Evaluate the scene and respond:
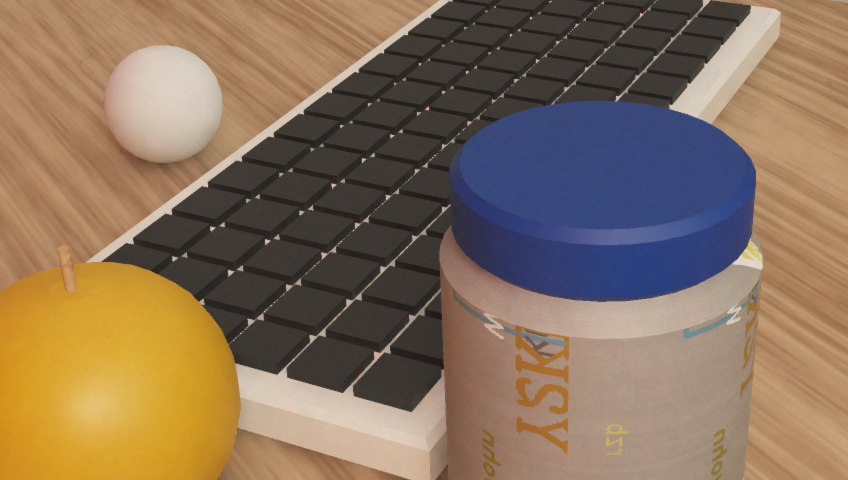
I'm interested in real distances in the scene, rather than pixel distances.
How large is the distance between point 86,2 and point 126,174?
17.6 cm

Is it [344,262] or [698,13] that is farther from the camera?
[698,13]

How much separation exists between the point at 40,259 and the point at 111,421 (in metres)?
0.162

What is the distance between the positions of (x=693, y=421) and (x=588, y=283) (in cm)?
3.8

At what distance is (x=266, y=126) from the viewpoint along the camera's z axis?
52.6 cm

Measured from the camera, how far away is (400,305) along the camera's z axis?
1.271ft

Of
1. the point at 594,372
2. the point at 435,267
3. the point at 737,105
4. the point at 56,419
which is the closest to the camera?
the point at 594,372

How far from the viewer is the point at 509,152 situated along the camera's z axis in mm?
285

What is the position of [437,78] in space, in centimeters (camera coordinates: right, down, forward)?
(0.5, -5.7, 51.5)

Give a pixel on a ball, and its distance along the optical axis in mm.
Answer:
(163, 104), 478 mm

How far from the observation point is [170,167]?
500mm

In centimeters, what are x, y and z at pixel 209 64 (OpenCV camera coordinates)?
(-8.5, -6.9, 57.8)

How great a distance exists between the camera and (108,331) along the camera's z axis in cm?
30.5

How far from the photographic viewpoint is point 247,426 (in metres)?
0.365

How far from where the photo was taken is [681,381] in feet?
0.888

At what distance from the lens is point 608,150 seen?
28.4 centimetres

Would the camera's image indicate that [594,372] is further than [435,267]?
No

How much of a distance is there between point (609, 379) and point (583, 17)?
31.9cm
